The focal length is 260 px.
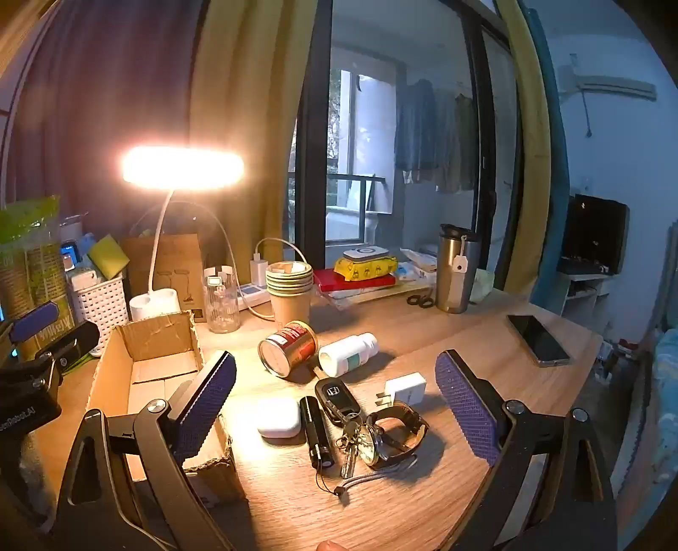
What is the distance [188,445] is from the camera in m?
0.060

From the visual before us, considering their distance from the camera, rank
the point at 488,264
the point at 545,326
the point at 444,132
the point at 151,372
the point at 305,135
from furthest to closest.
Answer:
1. the point at 444,132
2. the point at 488,264
3. the point at 305,135
4. the point at 545,326
5. the point at 151,372

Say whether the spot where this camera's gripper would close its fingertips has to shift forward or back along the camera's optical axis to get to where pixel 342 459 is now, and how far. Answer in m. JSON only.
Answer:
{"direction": "forward", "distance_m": 0.069}

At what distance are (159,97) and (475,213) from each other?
1229 millimetres

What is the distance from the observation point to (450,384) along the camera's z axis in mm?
91

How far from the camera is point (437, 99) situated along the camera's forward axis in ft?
4.013

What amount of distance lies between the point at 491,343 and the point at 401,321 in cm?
17.2

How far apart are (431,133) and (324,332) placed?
4.997 feet

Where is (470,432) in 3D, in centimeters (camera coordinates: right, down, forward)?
(4.6, 5.3, 6.9)

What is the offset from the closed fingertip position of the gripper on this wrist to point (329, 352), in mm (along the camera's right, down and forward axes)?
(-8, 56, 181)

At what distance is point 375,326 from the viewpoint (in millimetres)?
450

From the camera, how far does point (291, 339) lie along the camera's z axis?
31.5cm

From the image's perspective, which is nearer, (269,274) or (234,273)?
(269,274)

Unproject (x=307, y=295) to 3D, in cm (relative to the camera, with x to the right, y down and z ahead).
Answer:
(-4.2, 2.9, 39.1)

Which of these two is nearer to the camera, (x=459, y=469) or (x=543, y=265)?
(x=459, y=469)

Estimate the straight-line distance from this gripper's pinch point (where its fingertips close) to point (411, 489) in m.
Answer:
0.163

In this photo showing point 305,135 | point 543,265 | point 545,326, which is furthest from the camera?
point 543,265

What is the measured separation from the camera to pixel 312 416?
0.236 meters

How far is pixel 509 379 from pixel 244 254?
55.4 cm

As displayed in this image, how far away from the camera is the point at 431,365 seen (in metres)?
0.336

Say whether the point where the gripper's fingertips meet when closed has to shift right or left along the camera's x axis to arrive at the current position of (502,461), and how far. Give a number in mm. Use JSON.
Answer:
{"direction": "right", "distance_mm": 39}

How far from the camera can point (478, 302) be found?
1.707 feet

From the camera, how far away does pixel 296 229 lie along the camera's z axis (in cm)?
73.1

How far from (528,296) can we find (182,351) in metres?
1.230

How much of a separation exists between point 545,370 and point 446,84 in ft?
5.305

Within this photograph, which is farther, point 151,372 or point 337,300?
point 337,300

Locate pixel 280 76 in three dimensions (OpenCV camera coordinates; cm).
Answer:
(-11.7, -42.8, 43.0)
